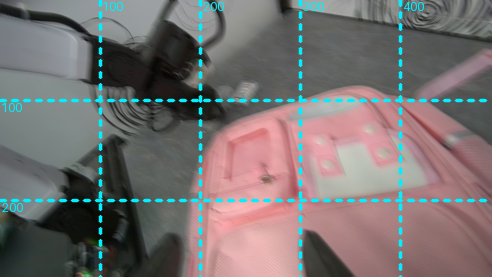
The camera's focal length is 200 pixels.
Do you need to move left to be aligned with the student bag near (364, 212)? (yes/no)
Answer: no
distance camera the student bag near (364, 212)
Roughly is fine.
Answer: About 18 centimeters from the camera.
